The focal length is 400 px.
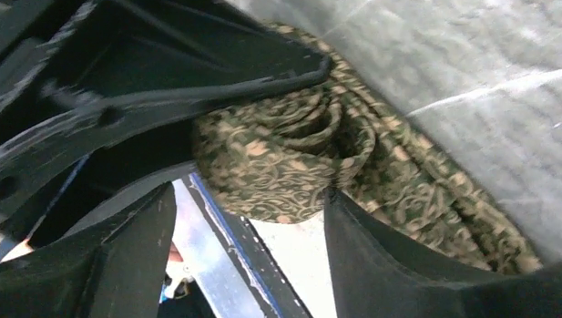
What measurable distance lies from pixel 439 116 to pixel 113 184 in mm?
124

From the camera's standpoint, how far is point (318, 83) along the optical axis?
0.481 feet

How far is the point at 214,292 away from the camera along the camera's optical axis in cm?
66.9

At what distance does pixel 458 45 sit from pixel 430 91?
18 millimetres

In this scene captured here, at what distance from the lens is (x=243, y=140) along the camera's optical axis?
0.136 meters

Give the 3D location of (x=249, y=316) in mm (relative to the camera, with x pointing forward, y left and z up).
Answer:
(507, 41, -200)

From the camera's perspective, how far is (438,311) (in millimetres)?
51

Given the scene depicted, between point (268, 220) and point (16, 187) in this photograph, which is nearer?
point (16, 187)

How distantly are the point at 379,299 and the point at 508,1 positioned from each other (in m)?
0.075

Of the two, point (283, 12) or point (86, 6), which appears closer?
point (86, 6)

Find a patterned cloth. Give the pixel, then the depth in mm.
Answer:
(280, 156), 135 mm

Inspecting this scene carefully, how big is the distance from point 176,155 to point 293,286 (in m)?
0.193

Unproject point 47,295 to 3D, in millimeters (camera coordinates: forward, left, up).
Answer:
(60, 36, -21)

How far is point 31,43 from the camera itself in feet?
0.367

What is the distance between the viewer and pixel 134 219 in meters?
0.104

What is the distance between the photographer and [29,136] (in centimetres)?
10.1

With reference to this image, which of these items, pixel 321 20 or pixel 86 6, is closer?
pixel 86 6

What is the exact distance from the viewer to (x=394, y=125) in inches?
5.53
